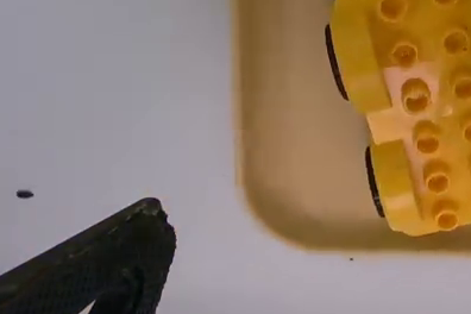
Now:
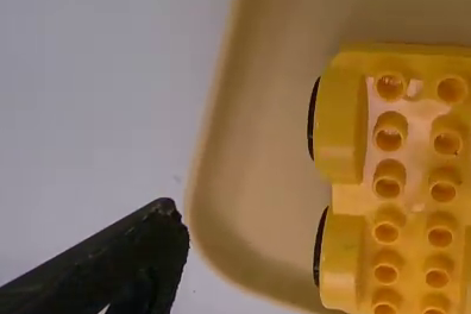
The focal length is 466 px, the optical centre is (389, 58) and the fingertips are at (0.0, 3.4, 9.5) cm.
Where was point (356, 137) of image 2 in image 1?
[377, 64]
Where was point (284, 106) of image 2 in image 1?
[305, 60]
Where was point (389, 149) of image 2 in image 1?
[407, 67]
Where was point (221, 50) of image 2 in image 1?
[233, 25]
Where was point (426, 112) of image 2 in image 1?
[429, 21]
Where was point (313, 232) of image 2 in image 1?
[363, 173]
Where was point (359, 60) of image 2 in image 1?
out of view
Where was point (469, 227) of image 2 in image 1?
out of view
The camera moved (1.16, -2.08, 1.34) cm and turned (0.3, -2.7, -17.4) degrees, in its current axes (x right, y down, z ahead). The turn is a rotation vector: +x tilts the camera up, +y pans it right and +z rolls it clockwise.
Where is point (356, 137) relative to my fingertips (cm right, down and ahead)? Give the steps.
Match in image 1: (377, 64)
Lens distortion: small
With the camera's turn undone = (377, 64) rotated by (-0.3, 2.7, 17.4) degrees = (397, 66)
Shift in y = 66 - 137 = -71 px
Pixels from centre = 66 - 58 = 8 px
Depth = (focal length × move down - pixels from centre × move ahead) / shift = (466 × (-2.08) - 8 × 1.34) / (-71) = (-969.28 - 10.72) / (-71) = -980 / (-71) = 13.8 cm
Right of the camera = (x - centre x) × depth / focal length = (356 - 389) × 13.8 / 466 = -1.0 cm
Down from the camera = (y - centre y) × depth / focal length = (137 - 58) × 13.8 / 466 = 2.3 cm
Offset = (right, down, depth) - fingertips = (-1.0, 2.3, 13.8) - (0.0, 3.4, 9.5) = (-1.0, -1.1, 4.3) cm
Between the fingers? no
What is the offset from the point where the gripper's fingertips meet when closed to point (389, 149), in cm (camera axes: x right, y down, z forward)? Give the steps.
Match in image 1: (407, 67)
Lens distortion: small
With the camera's turn undone = (407, 67) rotated by (-0.3, 2.7, 17.4) degrees = (425, 78)
Shift in y = 78 - 149 = -71 px
Pixels from centre = 78 - 58 = 20 px
Depth = (focal length × move down - pixels from centre × move ahead) / shift = (466 × (-2.08) - 20 × 1.34) / (-71) = (-969.28 - 26.8) / (-71) = -996.08 / (-71) = 14.0 cm
Right of the camera = (x - centre x) × depth / focal length = (389 - 389) × 14.0 / 466 = 0.0 cm
Down from the camera = (y - centre y) × depth / focal length = (149 - 58) × 14.0 / 466 = 2.7 cm
Offset = (right, down, depth) - fingertips = (0.0, 2.7, 14.0) - (0.0, 3.4, 9.5) = (0.0, -0.7, 4.5) cm
Between the fingers? no
